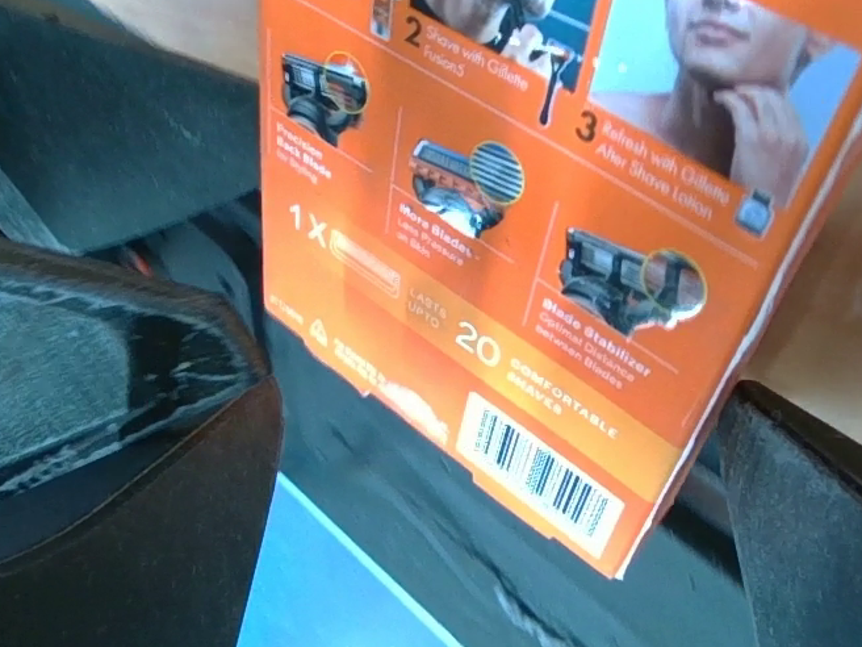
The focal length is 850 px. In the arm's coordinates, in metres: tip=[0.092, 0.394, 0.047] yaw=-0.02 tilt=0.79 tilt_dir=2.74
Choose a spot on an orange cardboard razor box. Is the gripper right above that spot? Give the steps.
Orange cardboard razor box: pixel (595, 19)
Going straight down, the gripper lands at: (505, 388)
Gap right in the image ≈ 0.014 m
Gap up in the image ≈ 0.068 m
Image right, in the arm's axes = (cos(yaw), sin(yaw)) = (cos(-0.02), sin(-0.02)) = (1.000, -0.020)
Image up, in the arm's axes = (-sin(yaw), cos(yaw)) = (0.020, 1.000)
Move = gap right · image right + gap up · image up = 0.014 · (1.000, -0.020) + 0.068 · (0.020, 1.000) = (0.015, 0.068) m
Goal = tip + move = (0.092, 0.394) + (0.015, 0.068) = (0.107, 0.462) m
Length of the move = √(0.015² + 0.068²) = 0.070 m
Lined up (within 0.02 m)? 0.070 ≥ 0.02, so no
